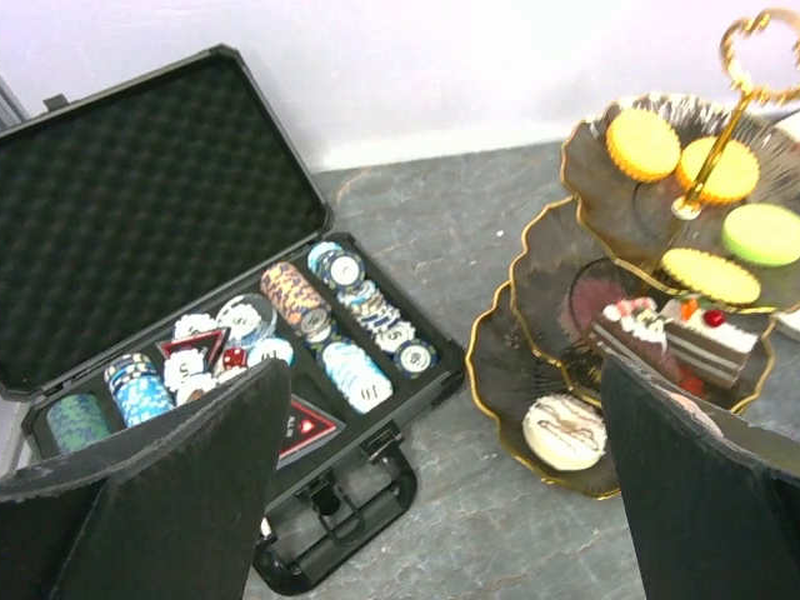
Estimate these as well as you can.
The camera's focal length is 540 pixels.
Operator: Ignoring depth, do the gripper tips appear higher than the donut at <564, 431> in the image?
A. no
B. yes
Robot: B.
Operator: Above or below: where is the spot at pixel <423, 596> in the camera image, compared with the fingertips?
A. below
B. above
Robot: A.
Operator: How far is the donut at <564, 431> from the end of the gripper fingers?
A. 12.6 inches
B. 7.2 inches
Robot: A.
